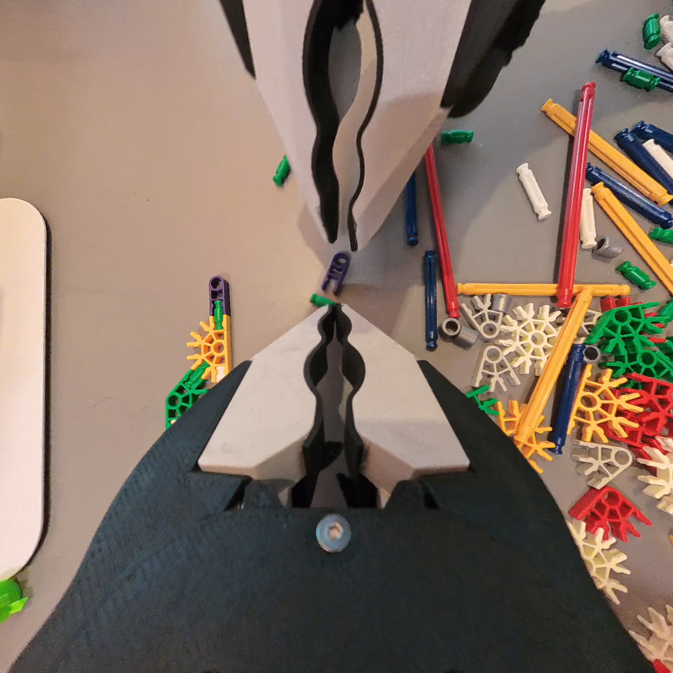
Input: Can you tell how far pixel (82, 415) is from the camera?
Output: 164 mm
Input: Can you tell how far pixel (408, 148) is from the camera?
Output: 89 mm
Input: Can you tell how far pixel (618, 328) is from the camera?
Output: 138 mm
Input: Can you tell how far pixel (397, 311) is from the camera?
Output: 160 mm
